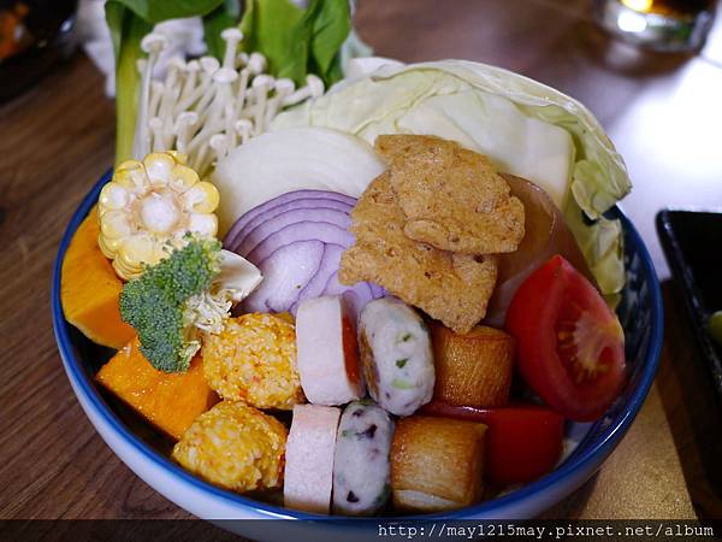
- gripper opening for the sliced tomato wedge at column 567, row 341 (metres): 0.037
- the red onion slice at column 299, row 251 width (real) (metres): 0.061
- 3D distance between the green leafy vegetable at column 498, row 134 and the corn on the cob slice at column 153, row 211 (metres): 0.144
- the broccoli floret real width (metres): 0.045
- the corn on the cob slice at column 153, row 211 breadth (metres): 0.043
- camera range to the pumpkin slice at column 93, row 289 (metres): 0.389
